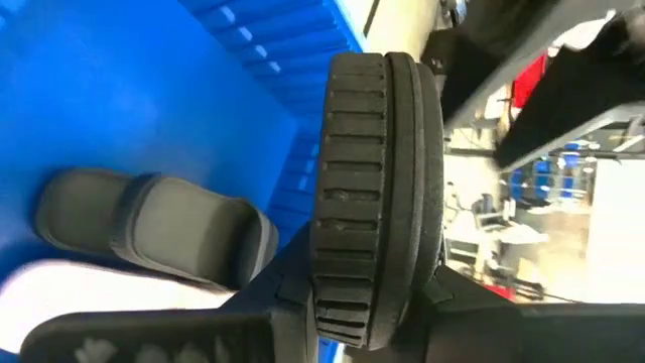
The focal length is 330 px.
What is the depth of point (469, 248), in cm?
304.4
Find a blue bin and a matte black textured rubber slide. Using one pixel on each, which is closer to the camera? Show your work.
Blue bin: pixel (137, 95), depth ~ 38.6 cm
Matte black textured rubber slide: pixel (377, 186), depth ~ 7.1 cm
Comparison: 7.1 < 38.6
Answer: matte black textured rubber slide
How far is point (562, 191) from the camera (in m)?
4.515
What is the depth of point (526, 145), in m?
0.177
